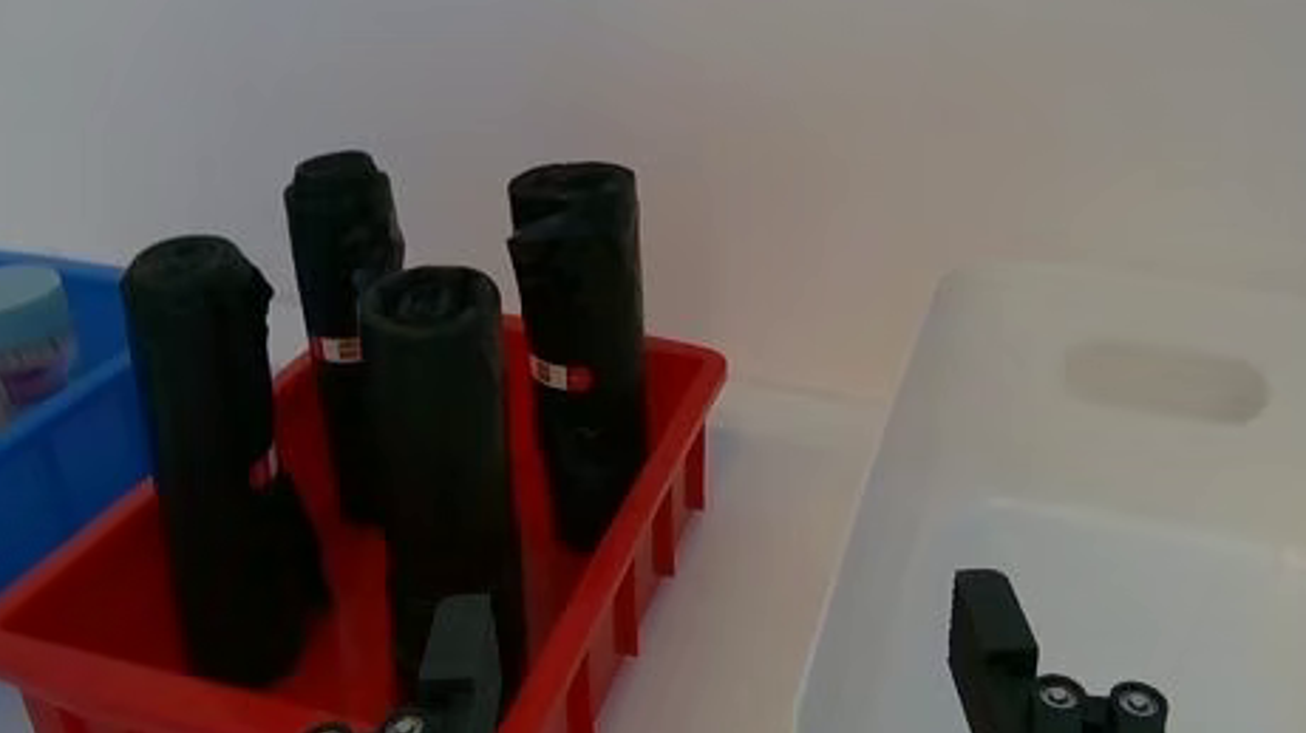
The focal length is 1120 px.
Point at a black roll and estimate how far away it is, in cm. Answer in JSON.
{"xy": [245, 567], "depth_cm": 37.2}
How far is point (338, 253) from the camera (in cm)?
41.9
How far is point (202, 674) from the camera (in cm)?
38.9
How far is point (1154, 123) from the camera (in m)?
0.483
